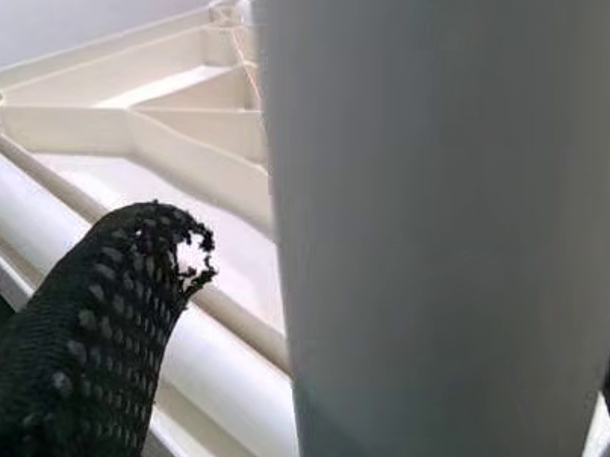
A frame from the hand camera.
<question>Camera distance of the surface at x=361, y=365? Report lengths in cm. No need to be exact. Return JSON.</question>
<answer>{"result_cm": 6}</answer>
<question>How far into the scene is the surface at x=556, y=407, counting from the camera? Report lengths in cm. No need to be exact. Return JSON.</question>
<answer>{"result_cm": 6}</answer>
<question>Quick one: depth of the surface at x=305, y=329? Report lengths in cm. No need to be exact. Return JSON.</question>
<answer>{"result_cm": 7}</answer>
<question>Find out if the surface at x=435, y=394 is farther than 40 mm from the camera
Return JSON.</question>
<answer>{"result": true}</answer>
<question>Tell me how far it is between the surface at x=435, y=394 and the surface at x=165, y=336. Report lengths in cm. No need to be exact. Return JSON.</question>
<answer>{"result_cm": 4}</answer>
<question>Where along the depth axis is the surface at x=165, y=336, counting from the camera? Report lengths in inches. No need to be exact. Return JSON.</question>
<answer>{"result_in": 3}</answer>
